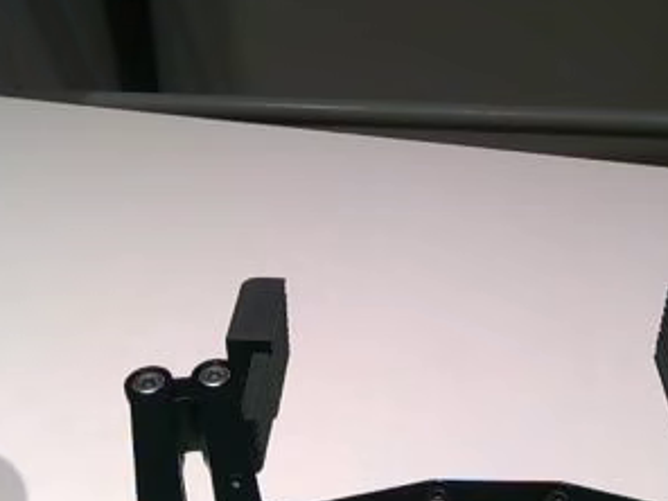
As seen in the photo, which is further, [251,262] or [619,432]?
[251,262]

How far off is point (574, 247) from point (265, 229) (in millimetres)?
140

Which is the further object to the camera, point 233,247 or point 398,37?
point 398,37

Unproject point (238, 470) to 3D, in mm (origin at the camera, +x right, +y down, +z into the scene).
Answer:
(-14, 33, 138)

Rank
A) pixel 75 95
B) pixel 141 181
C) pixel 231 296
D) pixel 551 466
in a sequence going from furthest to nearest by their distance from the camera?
pixel 75 95, pixel 141 181, pixel 231 296, pixel 551 466

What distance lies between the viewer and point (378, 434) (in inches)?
11.92

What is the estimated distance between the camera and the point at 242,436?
0.142 m

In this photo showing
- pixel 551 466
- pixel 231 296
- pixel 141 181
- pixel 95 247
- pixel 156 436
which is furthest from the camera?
pixel 141 181

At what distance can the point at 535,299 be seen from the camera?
1.178 ft

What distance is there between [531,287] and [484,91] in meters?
0.597

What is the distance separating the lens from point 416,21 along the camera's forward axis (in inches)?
35.35

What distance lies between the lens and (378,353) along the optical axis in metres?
0.337

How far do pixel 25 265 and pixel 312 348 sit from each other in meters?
0.139

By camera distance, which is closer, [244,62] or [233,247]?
[233,247]

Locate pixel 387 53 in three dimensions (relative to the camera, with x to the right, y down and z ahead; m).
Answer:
(0.056, -0.208, 0.926)

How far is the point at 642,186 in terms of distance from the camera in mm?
427

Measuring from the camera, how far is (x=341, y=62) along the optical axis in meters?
0.942

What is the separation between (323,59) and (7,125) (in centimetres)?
48.5

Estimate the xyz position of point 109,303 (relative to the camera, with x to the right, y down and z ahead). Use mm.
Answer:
(-90, 21, 371)

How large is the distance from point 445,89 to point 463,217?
0.549m

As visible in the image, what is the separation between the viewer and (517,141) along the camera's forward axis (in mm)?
915

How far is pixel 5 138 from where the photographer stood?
1.636ft

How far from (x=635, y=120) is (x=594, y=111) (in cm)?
3.6
